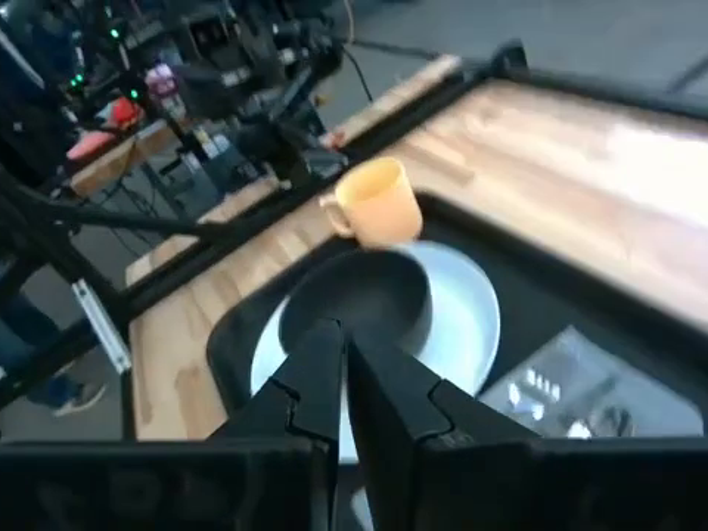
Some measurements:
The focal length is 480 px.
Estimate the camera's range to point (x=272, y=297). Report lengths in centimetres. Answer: roughly 62.3 centimetres
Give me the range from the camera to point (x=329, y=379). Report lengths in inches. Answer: roughly 3.0 inches
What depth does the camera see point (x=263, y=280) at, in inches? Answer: roughly 26.8 inches
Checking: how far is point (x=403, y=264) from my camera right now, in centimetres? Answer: roughly 47.5 centimetres
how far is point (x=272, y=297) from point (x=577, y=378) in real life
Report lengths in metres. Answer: roughly 0.365 metres
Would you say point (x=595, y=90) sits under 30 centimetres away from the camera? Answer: no
